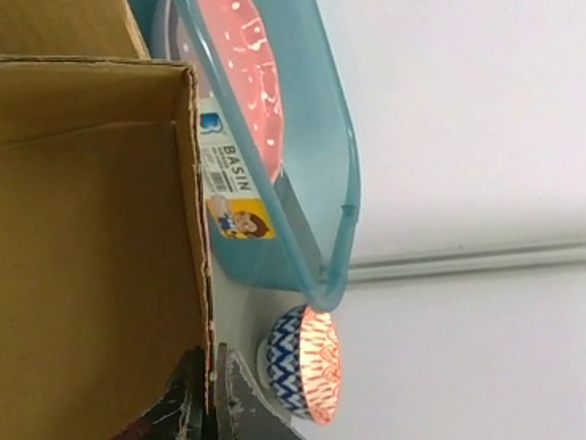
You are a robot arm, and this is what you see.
distance the spot at <32, 97> to the spot at <293, 340> (centimetres):
42
distance from camera to the spot at <293, 340> (centimetres):
54
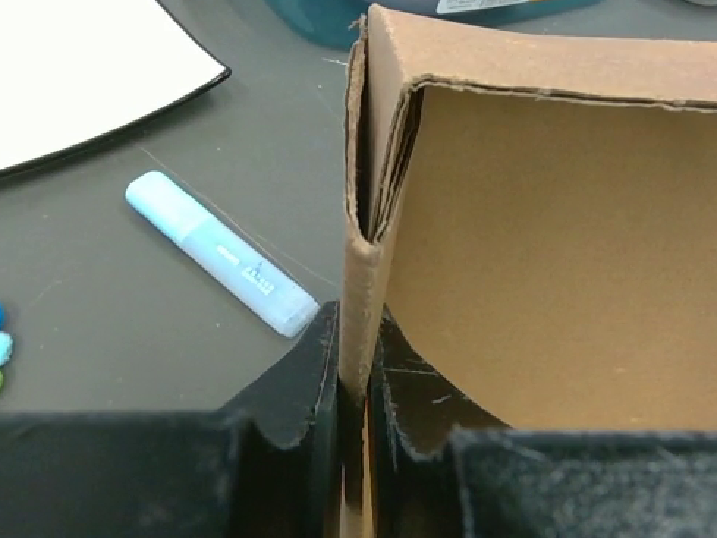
distance the spot at <703, 21> to the spot at <686, 337> (centimetres):
43
distance from camera to the spot at <686, 337> (centimetres):
17
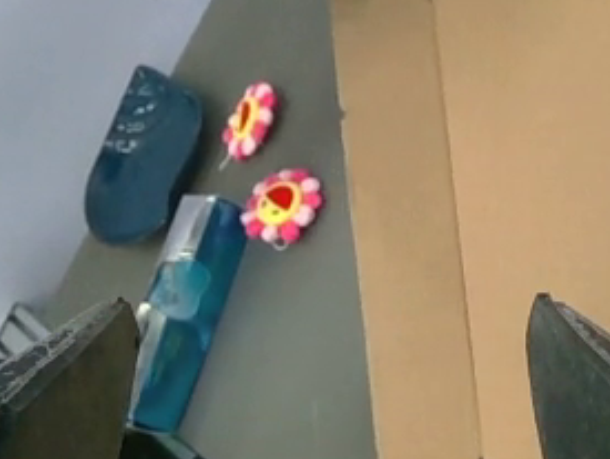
distance the spot at <493, 411> to the spot at <540, 167> (centimetres):
13
distance from camera to the spot at <493, 411> (centimetres):
46
